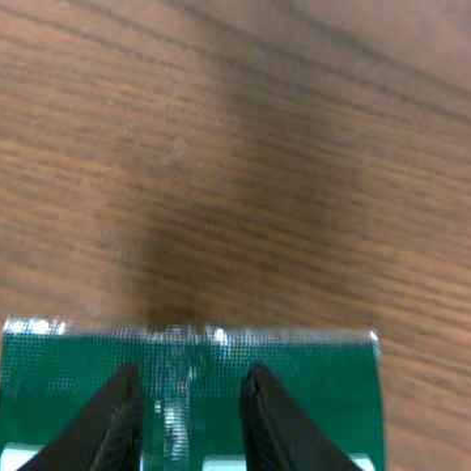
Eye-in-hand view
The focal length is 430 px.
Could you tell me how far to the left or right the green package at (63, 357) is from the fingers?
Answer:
Approximately 4.5 cm left.
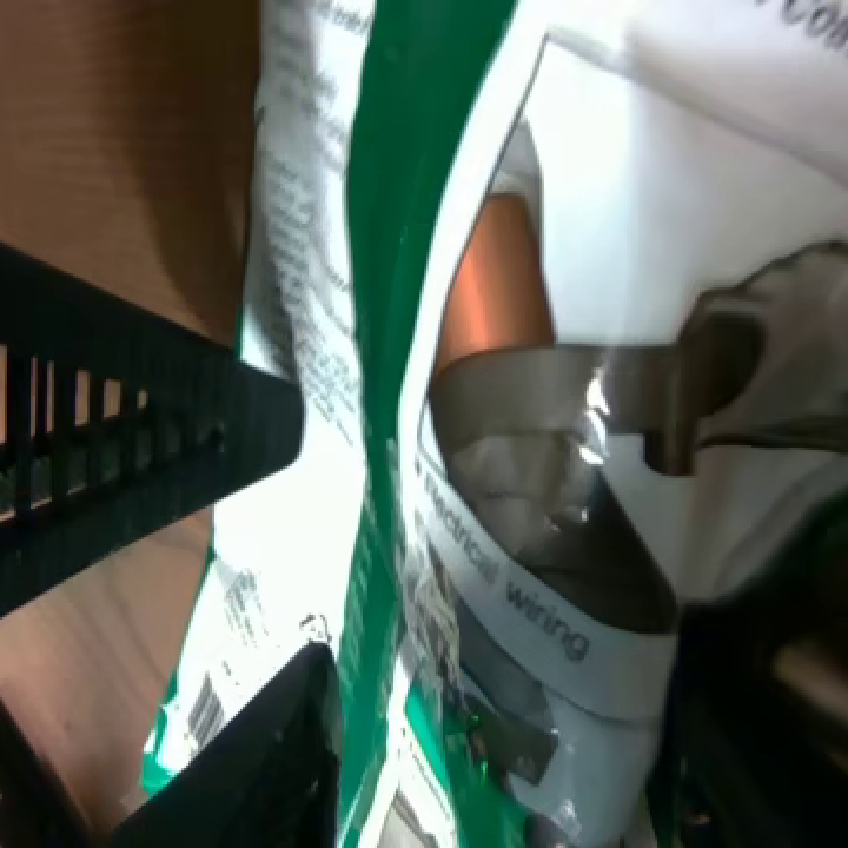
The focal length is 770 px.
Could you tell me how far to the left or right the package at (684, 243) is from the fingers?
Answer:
Approximately 2.1 cm right.
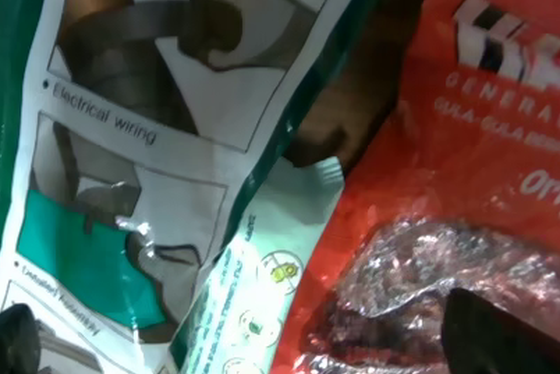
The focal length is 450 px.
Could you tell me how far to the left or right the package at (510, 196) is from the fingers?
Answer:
Approximately 6.9 cm right.
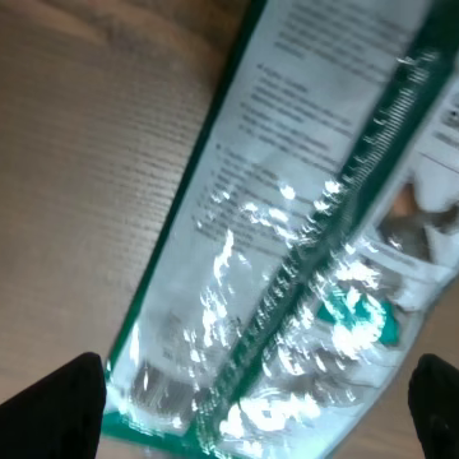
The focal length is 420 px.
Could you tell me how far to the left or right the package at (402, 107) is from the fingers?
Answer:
Approximately 5.5 cm right.
